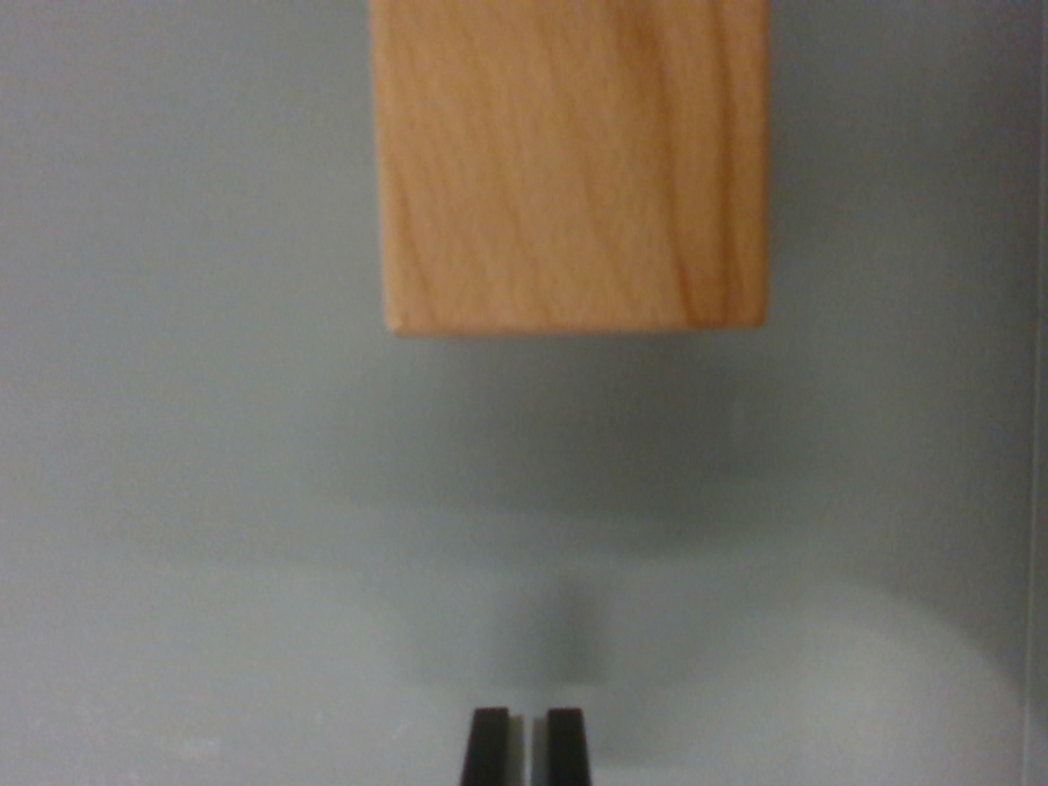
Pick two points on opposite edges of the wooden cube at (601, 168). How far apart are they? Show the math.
Actual span ≈ 4.4 cm
Edge pixels: (379, 168), (767, 168)
Span in the image = 767 - 379 = 388 px
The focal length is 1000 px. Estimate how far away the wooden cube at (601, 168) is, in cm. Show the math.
Depth = focal length × actual span / span in the image = 1000 × 4.4 / 388 = 11.3 cm
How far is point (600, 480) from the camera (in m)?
0.159
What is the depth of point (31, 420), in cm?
15.7
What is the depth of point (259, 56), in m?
0.151
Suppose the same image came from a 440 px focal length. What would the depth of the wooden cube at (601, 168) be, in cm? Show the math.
Depth = focal length × actual span / span in the image = 440 × 4.4 / 388 = 5.0 cm
